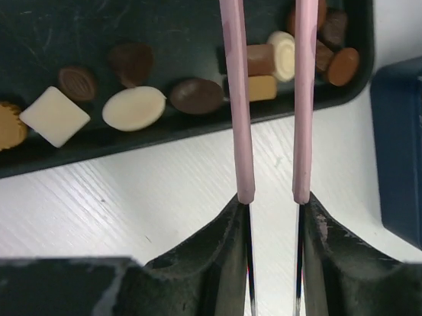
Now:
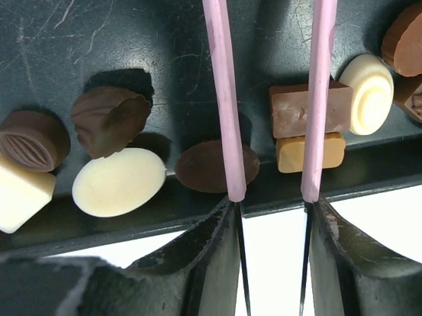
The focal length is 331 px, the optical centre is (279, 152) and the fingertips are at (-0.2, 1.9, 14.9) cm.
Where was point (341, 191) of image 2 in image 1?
[278, 114]
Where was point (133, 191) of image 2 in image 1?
[144, 114]
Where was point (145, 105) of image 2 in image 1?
[151, 57]
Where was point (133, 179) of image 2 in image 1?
[144, 106]
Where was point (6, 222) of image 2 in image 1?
[56, 137]
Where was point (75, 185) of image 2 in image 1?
[105, 110]
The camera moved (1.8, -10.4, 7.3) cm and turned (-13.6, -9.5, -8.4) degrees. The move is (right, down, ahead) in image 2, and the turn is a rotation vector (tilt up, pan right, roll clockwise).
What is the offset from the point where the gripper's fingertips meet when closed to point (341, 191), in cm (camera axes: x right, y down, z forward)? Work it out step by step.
Match in image 1: (278, 114)
Lens distortion: small
Corrected for the turn = (278, 114) rotated by (13.6, 9.5, 8.4) degrees = (347, 34)
Parallax in y = 34 - 191 = -157 px
Pixels from centre = 34 - 152 = -118 px
Depth = (focal length * move down - pixels from centre * move ahead) / parallax = (331 * (-10.4) - (-118) * 7.3) / (-157) = (-3442.4 - (-861.4)) / (-157) = -2581 / (-157) = 16.4 cm
Right of the camera = (x - centre x) * depth / focal length = (341 - 279) * 16.4 / 331 = 3.1 cm
Down from the camera = (y - centre y) * depth / focal length = (191 - 152) * 16.4 / 331 = 1.9 cm
Offset = (right, down, depth) - fingertips = (3.1, 1.9, 16.4) - (-0.2, 1.9, 14.9) = (3.3, 0.0, 1.5) cm
Would the fingertips close on that exact spot? maybe
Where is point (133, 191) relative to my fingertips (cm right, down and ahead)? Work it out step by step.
Match in image 1: (144, 114)
Lens distortion: small
Corrected for the turn = (144, 114) rotated by (13.6, 9.5, 8.4) degrees = (211, 19)
Parallax in y = 19 - 191 = -172 px
Pixels from centre = 19 - 152 = -133 px
Depth = (focal length * move down - pixels from centre * move ahead) / parallax = (331 * (-10.4) - (-133) * 7.3) / (-172) = (-3442.4 - (-970.9)) / (-172) = -2471.5 / (-172) = 14.4 cm
Right of the camera = (x - centre x) * depth / focal length = (133 - 279) * 14.4 / 331 = -6.4 cm
Down from the camera = (y - centre y) * depth / focal length = (191 - 152) * 14.4 / 331 = 1.7 cm
Offset = (right, down, depth) - fingertips = (-6.4, 1.7, 14.4) - (-0.2, 1.9, 14.9) = (-6.2, -0.2, -0.5) cm
Would the fingertips close on that exact spot? no
